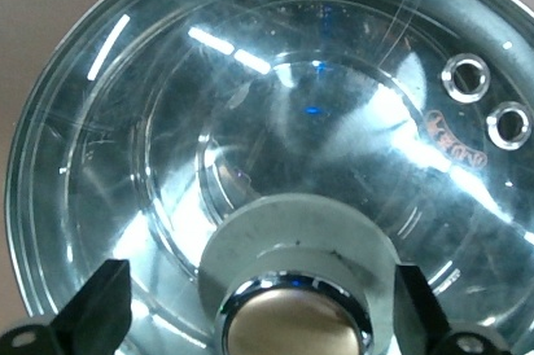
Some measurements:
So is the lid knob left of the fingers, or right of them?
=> Right
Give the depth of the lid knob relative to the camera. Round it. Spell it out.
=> Thirteen centimetres
